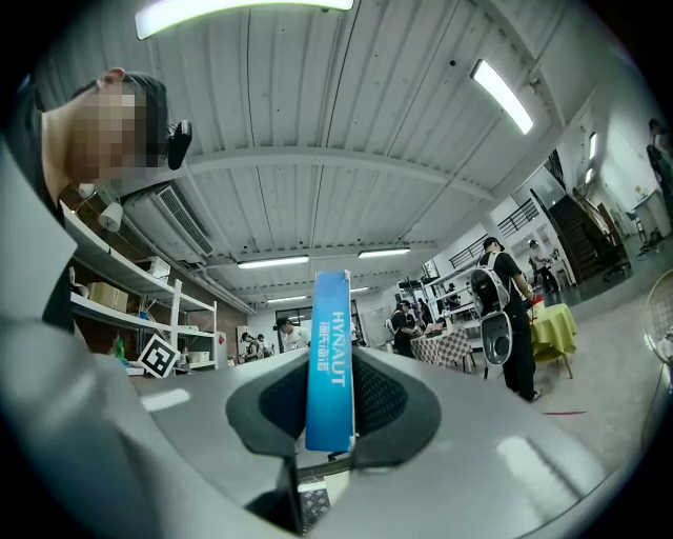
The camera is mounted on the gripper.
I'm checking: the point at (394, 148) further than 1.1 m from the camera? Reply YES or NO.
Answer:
YES
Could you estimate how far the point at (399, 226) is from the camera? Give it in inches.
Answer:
117.9 in
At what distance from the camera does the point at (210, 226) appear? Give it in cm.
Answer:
195.0 cm
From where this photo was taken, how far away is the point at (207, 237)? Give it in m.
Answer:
2.111 m
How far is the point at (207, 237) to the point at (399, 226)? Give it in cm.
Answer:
346.4 cm
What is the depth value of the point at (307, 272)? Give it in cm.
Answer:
402.1 cm
